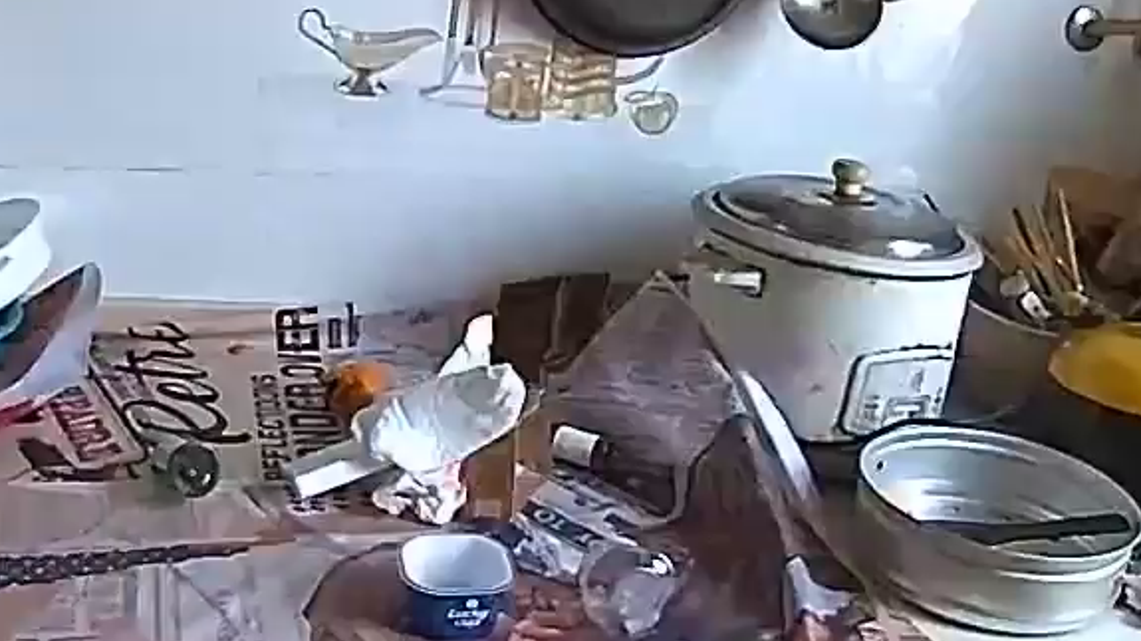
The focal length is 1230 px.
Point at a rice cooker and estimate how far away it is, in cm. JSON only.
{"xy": [828, 288], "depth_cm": 95.2}
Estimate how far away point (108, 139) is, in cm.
105.7
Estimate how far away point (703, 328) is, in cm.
103.5
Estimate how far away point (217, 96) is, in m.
1.07
